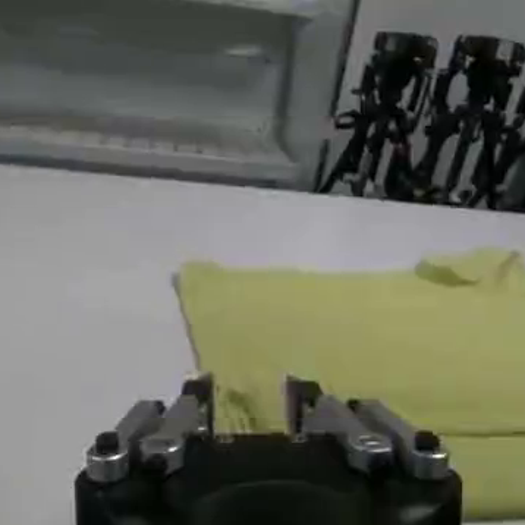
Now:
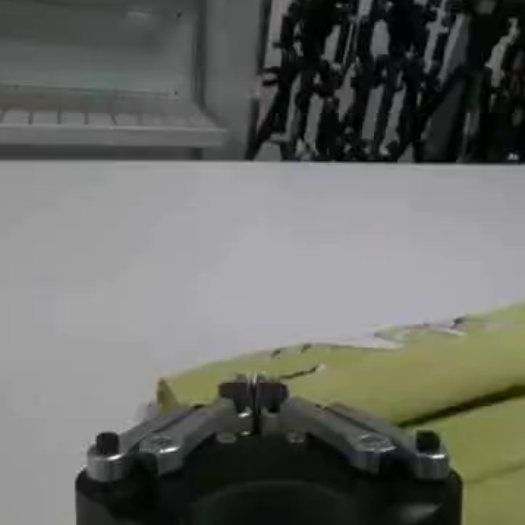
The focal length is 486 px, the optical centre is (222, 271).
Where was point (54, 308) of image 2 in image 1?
[124, 281]
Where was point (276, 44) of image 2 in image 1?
[355, 91]
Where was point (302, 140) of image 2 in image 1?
[372, 181]
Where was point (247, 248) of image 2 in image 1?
[285, 258]
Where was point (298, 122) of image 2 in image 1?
[369, 164]
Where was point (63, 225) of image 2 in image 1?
[140, 225]
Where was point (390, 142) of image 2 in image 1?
[463, 191]
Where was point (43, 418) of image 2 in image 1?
[105, 345]
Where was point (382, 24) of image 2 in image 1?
[460, 77]
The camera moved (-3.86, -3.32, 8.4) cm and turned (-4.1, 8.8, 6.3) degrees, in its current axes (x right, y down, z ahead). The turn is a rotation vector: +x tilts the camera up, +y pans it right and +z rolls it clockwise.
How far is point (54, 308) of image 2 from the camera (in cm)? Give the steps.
Same point in image 1: (124, 281)
Lens distortion: small
Corrected for the turn = (124, 281) rotated by (4.1, -8.8, -6.3) degrees = (43, 261)
Parallax in y = 261 - 308 = -47 px
Pixels from centre = 261 - 271 = -10 px
Depth = (focal length × move down - pixels from centre × move ahead) / parallax = (486 × (-3.32) - (-10) × 8.4) / (-47) = (-1613.52 - (-84)) / (-47) = -1529.52 / (-47) = 32.5 cm
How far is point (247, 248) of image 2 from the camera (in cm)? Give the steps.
Same point in image 1: (285, 258)
Lens distortion: small
Corrected for the turn = (285, 258) rotated by (4.1, -8.8, -6.3) degrees = (207, 221)
Parallax in x = 207 - 247 = -40 px
Pixels from centre = 207 - 222 = -15 px
Depth = (focal length × move right - pixels from centre × move ahead) / parallax = (486 × (-3.86) - (-15) × 8.4) / (-40) = (-1875.96 - (-126)) / (-40) = -1749.96 / (-40) = 43.7 cm
